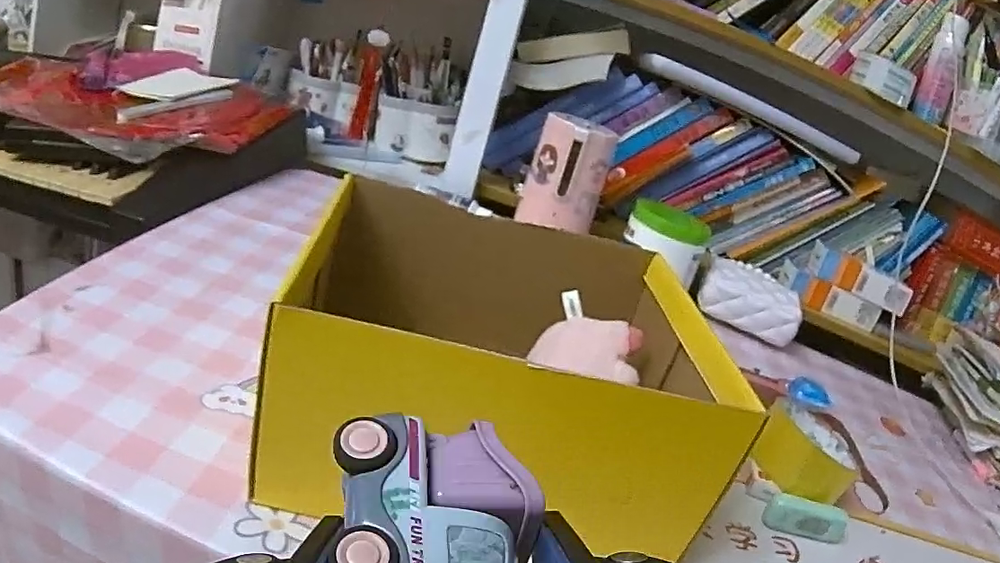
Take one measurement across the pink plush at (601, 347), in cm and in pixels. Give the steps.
True span ≈ 6.4 cm
Edges: (541, 335), (635, 355)
Span in the image = sqrt((635 - 541)^2 + (355 - 335)^2) = 96 px
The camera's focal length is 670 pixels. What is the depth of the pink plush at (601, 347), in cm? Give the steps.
Distance from the camera = focal length * true span / span in the image = 670 * 6.4 / 96 = 44.7 cm
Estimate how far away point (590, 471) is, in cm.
31.6
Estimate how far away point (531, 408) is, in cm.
29.8
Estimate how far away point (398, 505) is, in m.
0.13
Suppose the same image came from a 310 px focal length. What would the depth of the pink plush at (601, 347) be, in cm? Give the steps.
Distance from the camera = focal length * true span / span in the image = 310 * 6.4 / 96 = 20.7 cm
